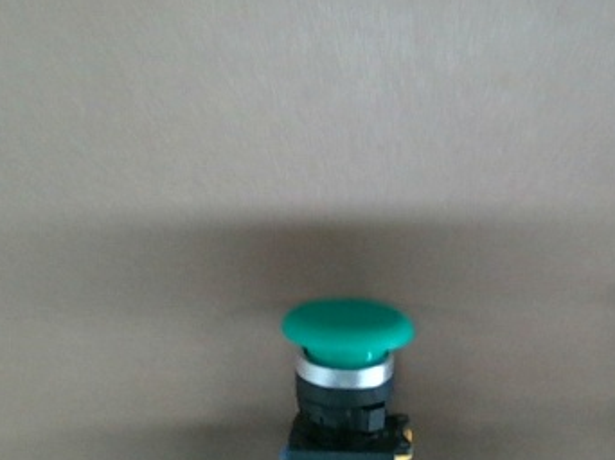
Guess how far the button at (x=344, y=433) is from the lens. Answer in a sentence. The scene depth at the button at (x=344, y=433) is 0.206 metres.
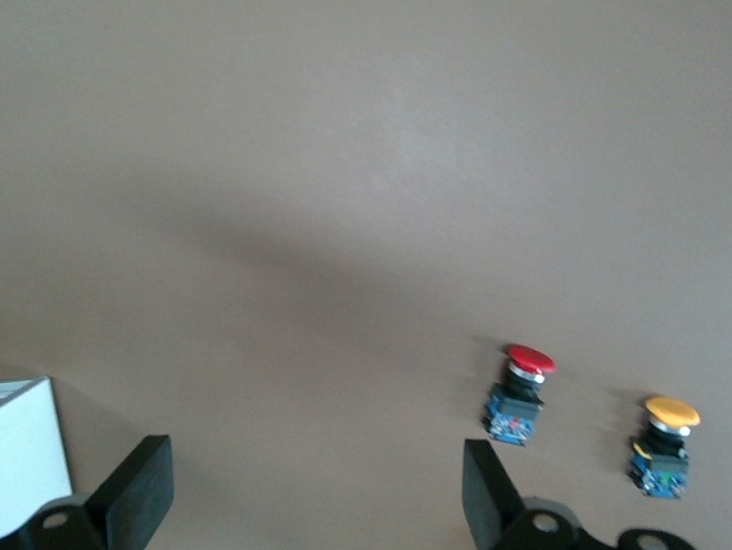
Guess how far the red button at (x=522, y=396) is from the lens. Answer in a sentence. The scene depth at the red button at (x=522, y=396) is 0.416 metres.
